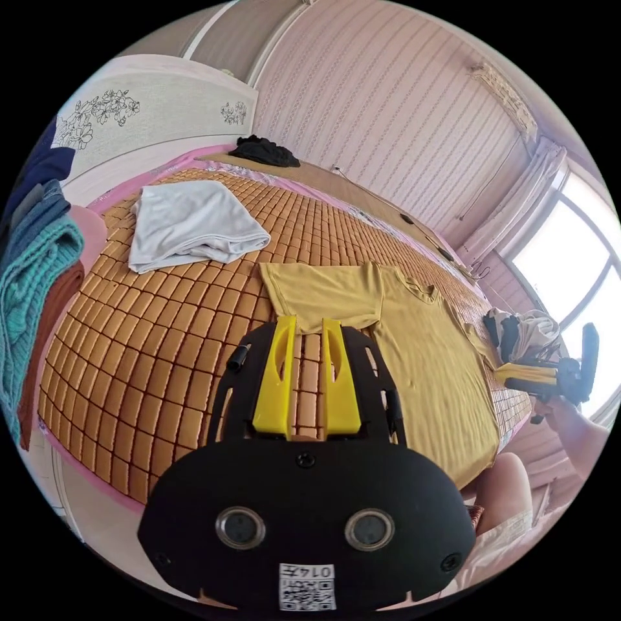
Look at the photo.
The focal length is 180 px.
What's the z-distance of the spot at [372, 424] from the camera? about 61 mm
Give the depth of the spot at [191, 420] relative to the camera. about 164 mm
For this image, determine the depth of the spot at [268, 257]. about 379 mm
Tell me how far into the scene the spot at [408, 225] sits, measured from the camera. about 1293 mm
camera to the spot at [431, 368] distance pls about 368 mm
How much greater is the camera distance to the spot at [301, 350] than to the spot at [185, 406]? about 103 mm
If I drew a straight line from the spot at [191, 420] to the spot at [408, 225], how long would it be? about 1723 mm
